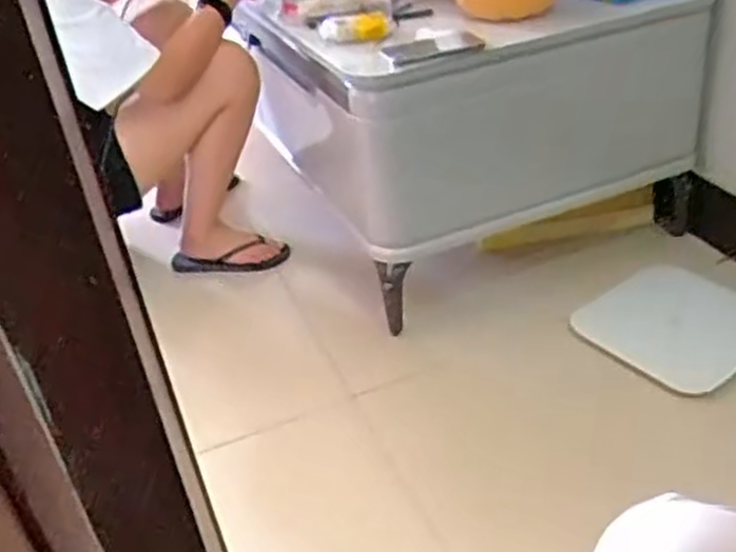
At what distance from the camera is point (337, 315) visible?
5.291 feet

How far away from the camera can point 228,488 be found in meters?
1.335

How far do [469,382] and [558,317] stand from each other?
240mm

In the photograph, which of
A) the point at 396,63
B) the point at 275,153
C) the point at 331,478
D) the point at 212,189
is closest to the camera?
the point at 396,63

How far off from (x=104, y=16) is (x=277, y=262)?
0.634 m

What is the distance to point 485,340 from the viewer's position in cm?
153.6

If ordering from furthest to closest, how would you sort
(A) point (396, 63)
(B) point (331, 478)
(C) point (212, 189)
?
(C) point (212, 189)
(B) point (331, 478)
(A) point (396, 63)

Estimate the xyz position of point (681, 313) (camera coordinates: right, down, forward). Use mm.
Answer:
(551, 66, 1396)

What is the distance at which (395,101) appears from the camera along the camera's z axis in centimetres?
126.6

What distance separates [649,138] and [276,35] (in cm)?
76.6

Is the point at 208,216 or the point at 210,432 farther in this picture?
the point at 208,216

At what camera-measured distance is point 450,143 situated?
1.431 metres

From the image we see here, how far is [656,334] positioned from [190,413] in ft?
2.629

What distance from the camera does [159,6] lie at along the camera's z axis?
1913 mm

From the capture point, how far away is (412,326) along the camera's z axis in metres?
1.514

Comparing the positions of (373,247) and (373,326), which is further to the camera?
(373,326)

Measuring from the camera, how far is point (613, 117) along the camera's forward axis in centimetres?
139.2

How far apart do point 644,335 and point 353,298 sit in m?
0.602

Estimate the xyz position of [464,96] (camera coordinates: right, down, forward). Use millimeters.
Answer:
(156, -291, 1289)

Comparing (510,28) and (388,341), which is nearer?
(510,28)

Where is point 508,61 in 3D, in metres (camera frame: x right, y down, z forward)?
(0.223, -0.340, 1.258)

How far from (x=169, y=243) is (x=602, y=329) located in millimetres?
1011

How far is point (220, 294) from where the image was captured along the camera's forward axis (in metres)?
1.708
